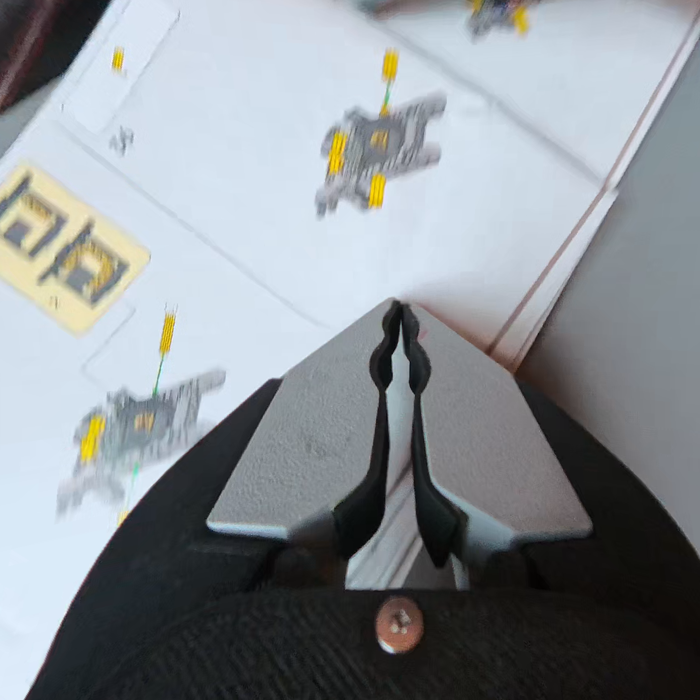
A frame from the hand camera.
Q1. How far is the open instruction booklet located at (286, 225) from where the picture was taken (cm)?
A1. roughly 16.2 centimeters

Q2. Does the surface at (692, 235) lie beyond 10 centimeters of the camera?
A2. yes

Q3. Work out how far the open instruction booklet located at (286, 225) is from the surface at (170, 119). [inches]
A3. roughly 2.4 inches

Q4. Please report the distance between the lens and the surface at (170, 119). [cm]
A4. roughly 16.7 centimeters

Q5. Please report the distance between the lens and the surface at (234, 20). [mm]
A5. roughly 161 millimeters

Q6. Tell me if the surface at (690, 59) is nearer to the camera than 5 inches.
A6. no

